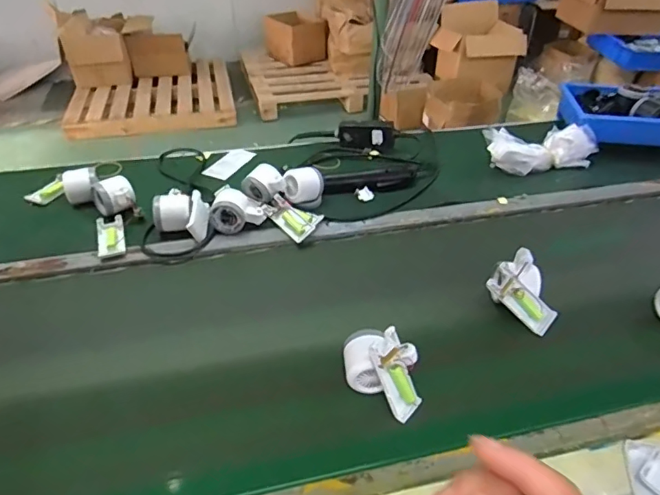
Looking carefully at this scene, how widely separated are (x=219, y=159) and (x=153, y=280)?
373mm

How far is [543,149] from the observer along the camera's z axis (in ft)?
3.298

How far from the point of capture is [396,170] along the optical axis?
947 mm

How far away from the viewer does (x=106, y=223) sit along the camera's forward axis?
827mm

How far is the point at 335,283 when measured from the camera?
0.798 metres

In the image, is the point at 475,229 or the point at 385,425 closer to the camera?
the point at 385,425

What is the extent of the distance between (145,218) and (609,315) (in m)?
0.736

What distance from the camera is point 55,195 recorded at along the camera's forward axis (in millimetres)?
905

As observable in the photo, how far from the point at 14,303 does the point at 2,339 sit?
0.065 metres

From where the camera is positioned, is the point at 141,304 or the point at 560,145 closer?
the point at 141,304

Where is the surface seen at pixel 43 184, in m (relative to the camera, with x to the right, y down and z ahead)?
(-0.537, -0.117, 0.938)

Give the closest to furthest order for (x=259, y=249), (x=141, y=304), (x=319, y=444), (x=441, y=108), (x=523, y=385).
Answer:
(x=319, y=444), (x=523, y=385), (x=141, y=304), (x=259, y=249), (x=441, y=108)

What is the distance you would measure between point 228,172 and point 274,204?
0.192m

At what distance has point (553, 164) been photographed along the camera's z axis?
1.012m

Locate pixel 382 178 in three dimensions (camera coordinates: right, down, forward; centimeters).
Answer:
(9.8, -13.0, 94.0)

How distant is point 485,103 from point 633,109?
5.527 feet

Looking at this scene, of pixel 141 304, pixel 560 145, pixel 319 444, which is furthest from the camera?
pixel 560 145

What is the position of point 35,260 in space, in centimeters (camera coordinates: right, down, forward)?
(-45.2, 2.0, 76.8)

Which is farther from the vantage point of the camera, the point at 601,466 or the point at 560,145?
the point at 560,145

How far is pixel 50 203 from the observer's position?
896 mm

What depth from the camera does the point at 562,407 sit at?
0.605 meters

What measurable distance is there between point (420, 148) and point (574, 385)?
0.586 m

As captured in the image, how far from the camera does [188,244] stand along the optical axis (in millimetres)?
803
